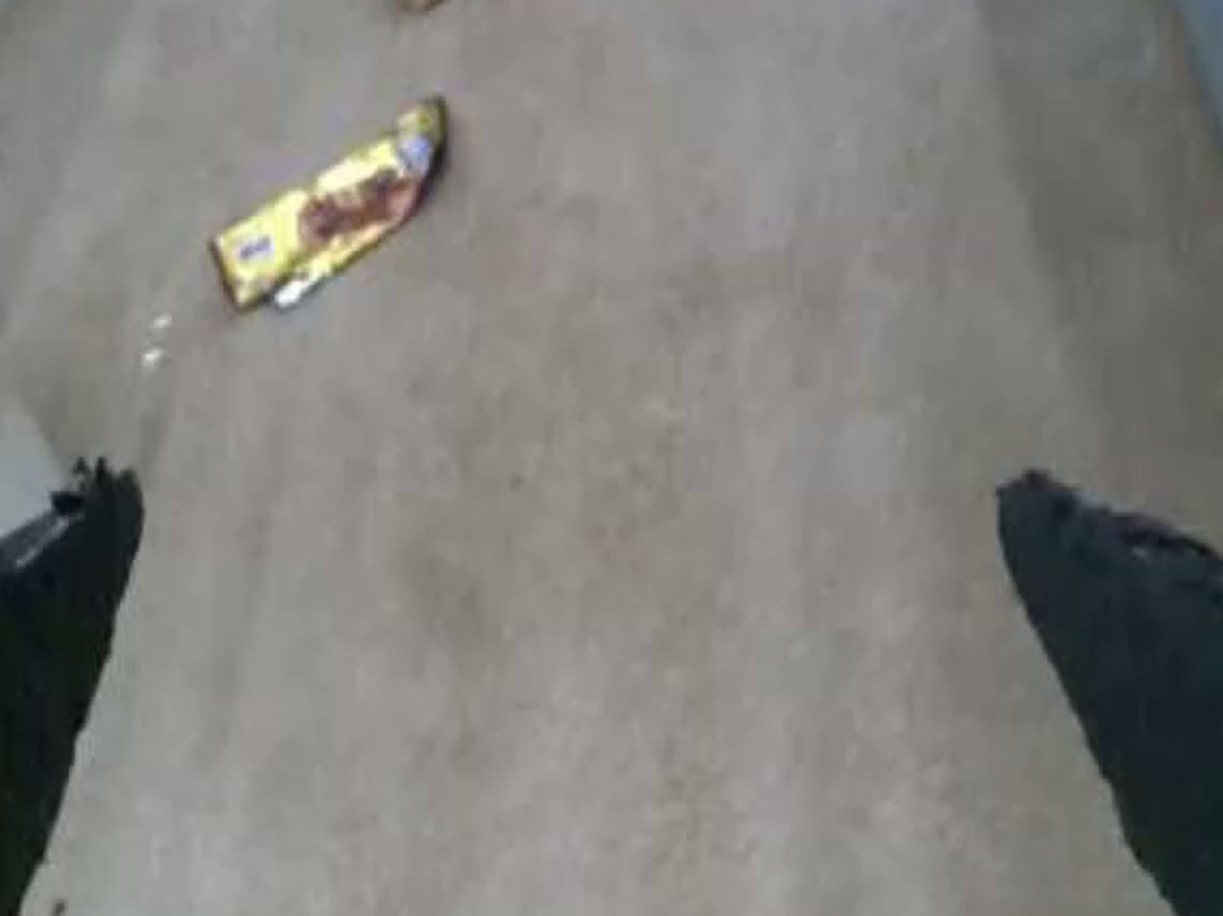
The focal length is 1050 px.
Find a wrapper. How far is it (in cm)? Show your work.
Location: (333, 202)
Endpoints: (319, 177), (366, 251)
Size in the image = √((366 - 319)² + (251 - 177)²) = 88 px
Real size ≈ 6.6 cm
Depth = focal length × real size / size in the image = 1050 × 6.6 / 88 = 78.8 cm
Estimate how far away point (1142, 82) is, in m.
0.641
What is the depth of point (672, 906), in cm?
49.3
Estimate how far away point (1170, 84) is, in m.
0.634
